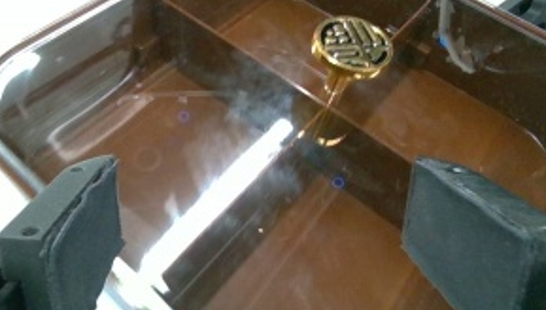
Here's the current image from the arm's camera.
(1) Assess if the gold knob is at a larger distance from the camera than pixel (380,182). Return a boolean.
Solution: False
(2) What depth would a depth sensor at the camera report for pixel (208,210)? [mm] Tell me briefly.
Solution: In camera coordinates, pixel (208,210) has a depth of 217 millimeters.
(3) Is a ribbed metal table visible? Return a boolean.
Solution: False
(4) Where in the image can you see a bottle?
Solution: I can't answer that: there isn't a bottle in the photo.
